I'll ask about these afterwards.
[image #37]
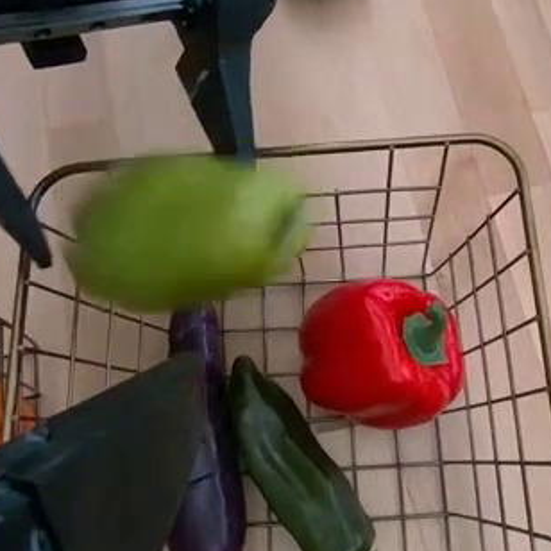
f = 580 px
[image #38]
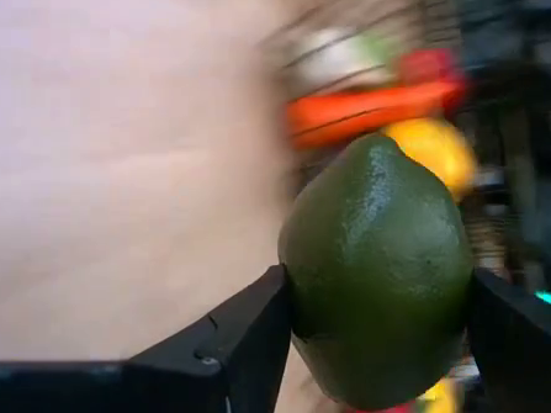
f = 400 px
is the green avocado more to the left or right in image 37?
left
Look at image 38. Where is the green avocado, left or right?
right
